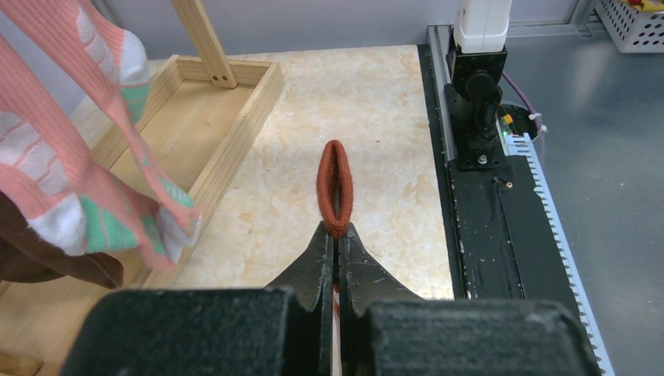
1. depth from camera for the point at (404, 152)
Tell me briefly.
About 53.4 centimeters.
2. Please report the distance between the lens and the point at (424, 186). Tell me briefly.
That's 49.0 centimeters.
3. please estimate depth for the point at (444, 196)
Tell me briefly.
It's roughly 48.4 centimeters from the lens.
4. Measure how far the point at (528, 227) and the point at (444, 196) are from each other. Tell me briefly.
Close to 11.3 centimeters.
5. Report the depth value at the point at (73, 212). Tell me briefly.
Looks like 23.2 centimeters.
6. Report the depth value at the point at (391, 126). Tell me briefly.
About 57.1 centimeters from the camera.
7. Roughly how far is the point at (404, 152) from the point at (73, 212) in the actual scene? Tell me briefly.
42.4 centimeters or so.
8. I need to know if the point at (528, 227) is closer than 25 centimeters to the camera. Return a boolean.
false
